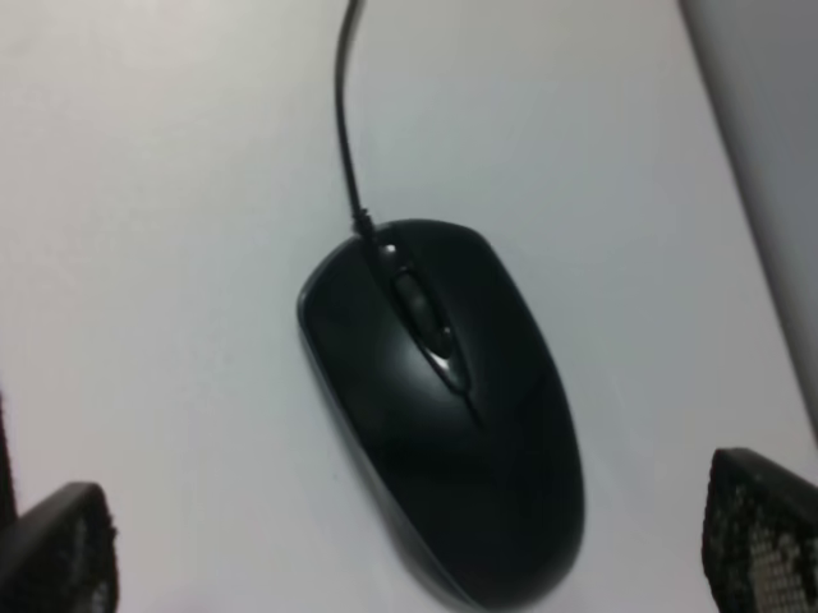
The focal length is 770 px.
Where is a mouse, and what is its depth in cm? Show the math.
Location: (436, 364)
Opposite edges: (365, 235), (553, 584)
Span in the image = √((553 - 365)² + (584 - 235)²) = 396 px
Actual span ≈ 10.9 cm
Distance = focal length · actual span / span in the image = 770 · 10.9 / 396 = 21.2 cm
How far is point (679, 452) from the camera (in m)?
0.255
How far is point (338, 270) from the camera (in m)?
0.204
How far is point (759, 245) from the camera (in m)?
0.265
